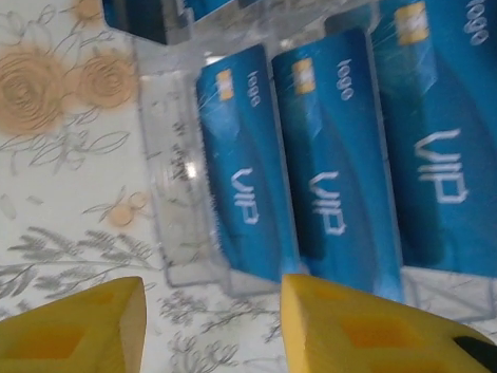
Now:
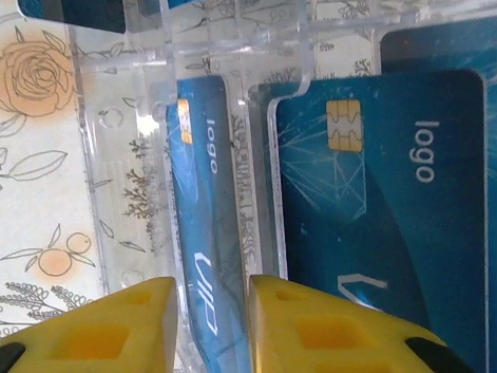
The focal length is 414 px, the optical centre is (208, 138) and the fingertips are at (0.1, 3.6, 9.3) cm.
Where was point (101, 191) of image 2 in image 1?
[154, 161]
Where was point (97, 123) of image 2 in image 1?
[150, 110]
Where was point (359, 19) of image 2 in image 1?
[311, 11]
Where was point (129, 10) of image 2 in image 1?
[169, 31]
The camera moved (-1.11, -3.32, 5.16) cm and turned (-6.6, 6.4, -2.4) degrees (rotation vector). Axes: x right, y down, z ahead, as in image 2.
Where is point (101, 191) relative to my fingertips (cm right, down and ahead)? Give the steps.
In image 1: (154, 161)
Lens distortion: small
Without the rotation = (154, 161) rotated by (6.6, -6.4, 2.4) degrees = (106, 110)
Shift in y = 110 - 191 = -81 px
Pixels from centre = 110 - 138 = -28 px
Depth = (focal length · move down - pixels from centre · move ahead) / shift = (414 · (-3.32) - (-28) · 5.16) / (-81) = (-1374.48 - (-144.48)) / (-81) = -1230 / (-81) = 15.2 cm
Right of the camera = (x - centre x) · depth / focal length = (101 - 208) · 15.2 / 414 = -3.9 cm
Down from the camera = (y - centre y) · depth / focal length = (191 - 138) · 15.2 / 414 = 1.9 cm
Offset = (right, down, depth) - fingertips = (-3.9, 1.9, 15.2) - (0.1, 3.6, 9.3) = (-4.0, -1.7, 5.9) cm
Between the fingers? no
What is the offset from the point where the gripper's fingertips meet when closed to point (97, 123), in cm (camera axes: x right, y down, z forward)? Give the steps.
In image 1: (150, 110)
Lens distortion: small
Without the rotation = (150, 110) rotated by (6.6, -6.4, 2.4) degrees = (103, 57)
Shift in y = 57 - 123 = -66 px
Pixels from centre = 57 - 138 = -81 px
Depth = (focal length · move down - pixels from centre · move ahead) / shift = (414 · (-3.32) - (-81) · 5.16) / (-66) = (-1374.48 - (-417.96)) / (-66) = -956.52 / (-66) = 14.5 cm
Right of the camera = (x - centre x) · depth / focal length = (97 - 208) · 14.5 / 414 = -3.9 cm
Down from the camera = (y - centre y) · depth / focal length = (123 - 138) · 14.5 / 414 = -0.5 cm
Offset = (right, down, depth) - fingertips = (-3.9, -0.5, 14.5) - (0.1, 3.6, 9.3) = (-4.0, -4.1, 5.2) cm
Between the fingers? no
